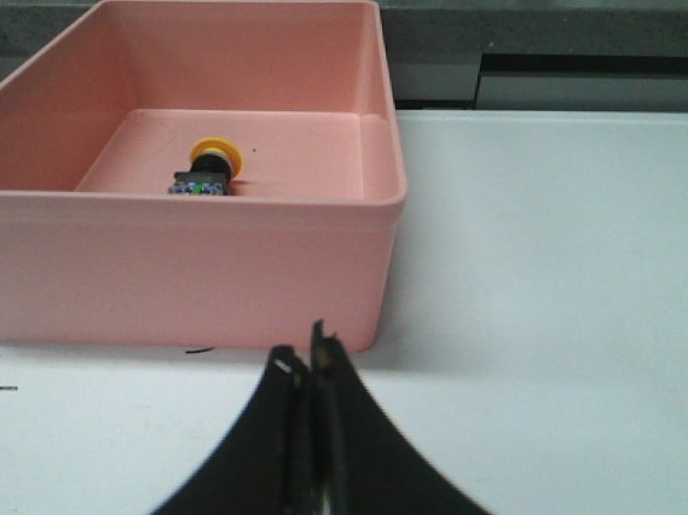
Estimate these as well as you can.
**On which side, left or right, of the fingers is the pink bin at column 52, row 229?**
left

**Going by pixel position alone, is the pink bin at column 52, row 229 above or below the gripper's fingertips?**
above

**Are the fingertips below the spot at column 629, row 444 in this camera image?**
no

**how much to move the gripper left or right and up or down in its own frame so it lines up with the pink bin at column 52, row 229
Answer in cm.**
11.5 to the left, then 2.6 down

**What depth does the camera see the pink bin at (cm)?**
27.2

